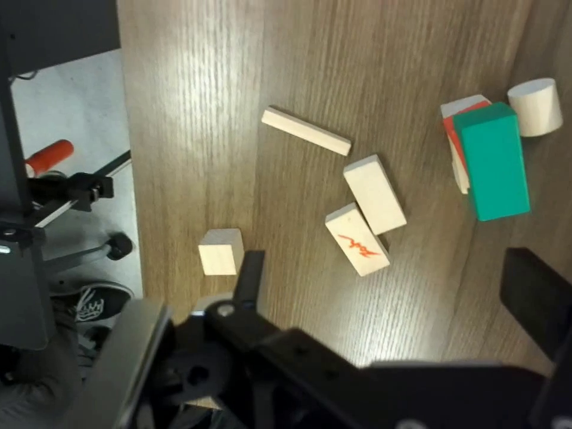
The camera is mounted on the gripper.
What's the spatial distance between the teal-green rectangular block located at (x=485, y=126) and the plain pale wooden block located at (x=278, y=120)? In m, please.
Approx. 0.154m
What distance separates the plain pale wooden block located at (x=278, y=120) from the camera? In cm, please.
Approx. 33.3cm
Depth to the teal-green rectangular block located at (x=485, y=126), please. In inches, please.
Approx. 9.5in
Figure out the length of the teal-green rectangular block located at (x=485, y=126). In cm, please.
Approx. 6.5cm
